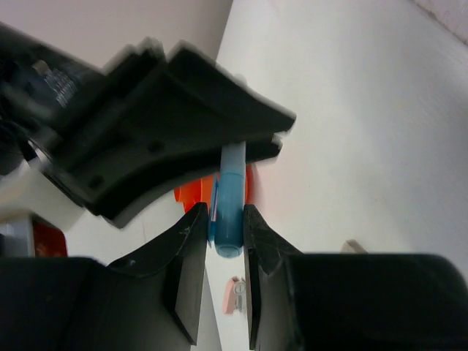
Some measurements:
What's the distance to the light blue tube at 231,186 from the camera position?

15.2 centimeters

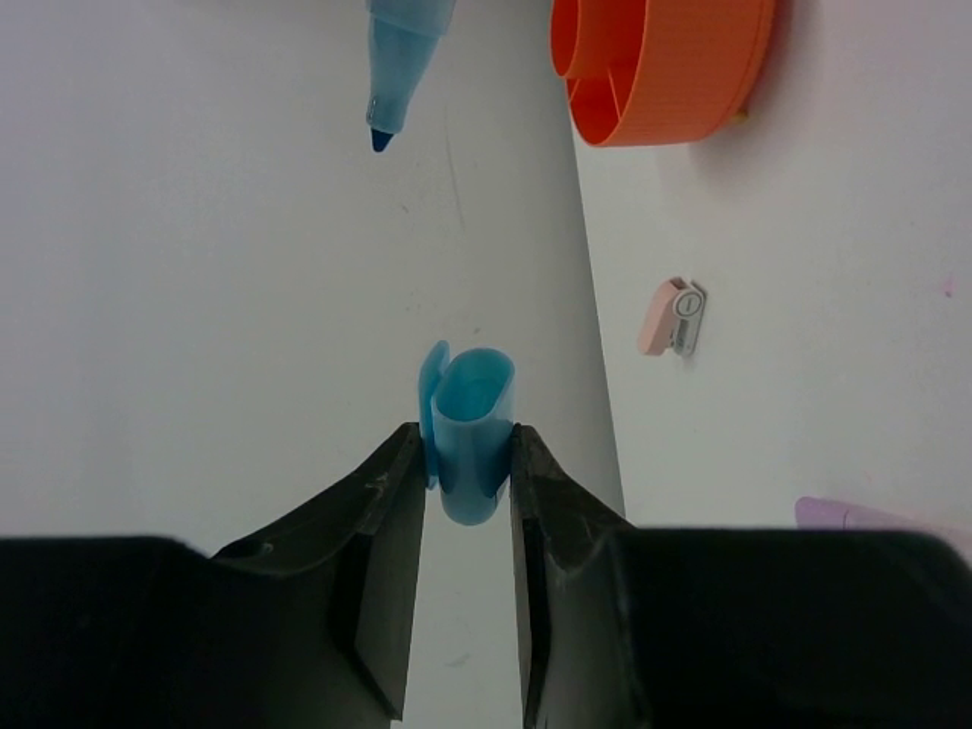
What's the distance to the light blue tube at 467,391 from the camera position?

12.6 centimeters

